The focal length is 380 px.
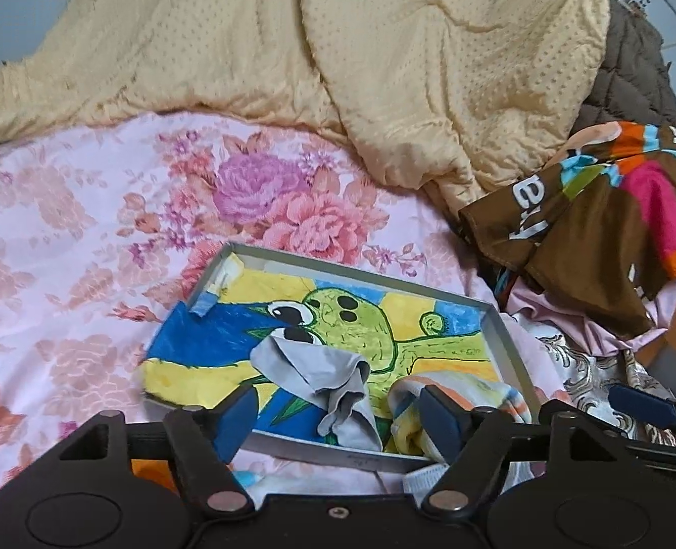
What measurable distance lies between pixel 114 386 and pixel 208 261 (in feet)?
0.678

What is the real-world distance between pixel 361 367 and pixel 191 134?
417 millimetres

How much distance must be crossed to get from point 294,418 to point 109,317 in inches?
7.70

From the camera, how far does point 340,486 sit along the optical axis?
0.253m

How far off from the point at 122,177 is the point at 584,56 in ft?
2.553

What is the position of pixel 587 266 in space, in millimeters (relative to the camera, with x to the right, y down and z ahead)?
(326, -16, 417)

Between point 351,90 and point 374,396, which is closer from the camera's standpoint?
point 374,396

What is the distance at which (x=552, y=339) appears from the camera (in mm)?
441

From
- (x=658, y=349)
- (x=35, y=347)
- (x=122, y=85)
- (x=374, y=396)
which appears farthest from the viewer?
(x=122, y=85)

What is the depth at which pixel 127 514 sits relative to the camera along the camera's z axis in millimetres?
47

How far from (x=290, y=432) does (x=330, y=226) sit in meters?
0.308

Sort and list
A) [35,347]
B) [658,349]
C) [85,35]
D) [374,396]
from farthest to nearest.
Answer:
[85,35]
[658,349]
[374,396]
[35,347]

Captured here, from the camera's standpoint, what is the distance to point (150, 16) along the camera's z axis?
1.831ft

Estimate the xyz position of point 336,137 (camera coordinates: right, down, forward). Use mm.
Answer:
(-3, -221, 584)

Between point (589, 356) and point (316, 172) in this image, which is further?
point (316, 172)

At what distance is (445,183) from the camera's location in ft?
1.837

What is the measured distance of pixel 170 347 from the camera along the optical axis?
28.6 cm

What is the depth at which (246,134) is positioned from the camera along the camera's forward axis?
0.538 metres

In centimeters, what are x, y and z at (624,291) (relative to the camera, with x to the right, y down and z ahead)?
(35.7, 1.3, 37.3)

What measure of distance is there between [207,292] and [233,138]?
0.879 feet

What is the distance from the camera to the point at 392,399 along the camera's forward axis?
0.983 ft

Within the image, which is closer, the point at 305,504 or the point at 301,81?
the point at 305,504

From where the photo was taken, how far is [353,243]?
1.718 feet
